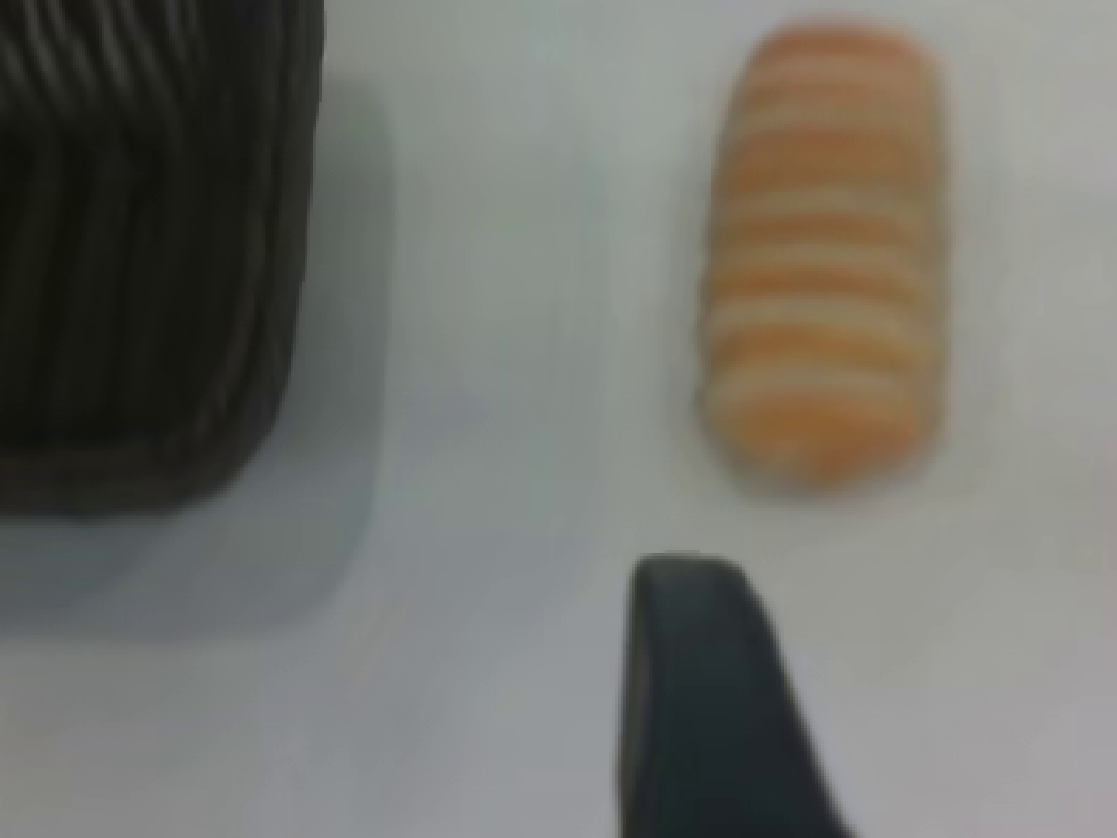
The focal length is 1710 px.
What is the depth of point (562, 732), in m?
0.437
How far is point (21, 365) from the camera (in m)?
0.514
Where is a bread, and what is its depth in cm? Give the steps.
Position in the image: (825, 286)
Endpoints: (709, 255), (943, 255)
Size in pixels = 943 - 709 = 234 px
Real size ≈ 6.0 cm
Depth = focal length × real size / size in pixels = 1710 × 6.0 / 234 = 43.8 cm
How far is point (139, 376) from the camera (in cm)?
50.6
